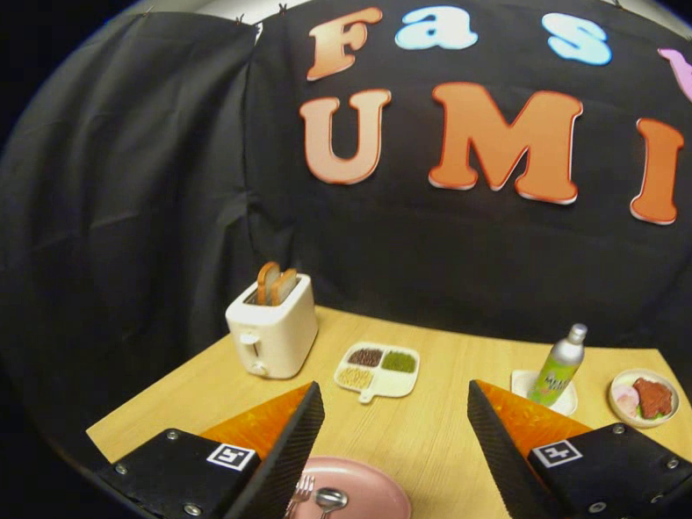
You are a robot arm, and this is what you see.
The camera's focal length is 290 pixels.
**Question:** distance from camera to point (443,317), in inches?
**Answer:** 30.1 inches.

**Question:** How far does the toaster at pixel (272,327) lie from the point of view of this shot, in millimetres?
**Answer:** 484 millimetres.

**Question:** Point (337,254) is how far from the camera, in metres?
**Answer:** 0.880 metres.

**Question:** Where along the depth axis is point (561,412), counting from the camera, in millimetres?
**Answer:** 339 millimetres.

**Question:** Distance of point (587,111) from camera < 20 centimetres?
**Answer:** No.

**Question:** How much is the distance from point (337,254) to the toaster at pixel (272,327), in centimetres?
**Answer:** 43.8 centimetres.

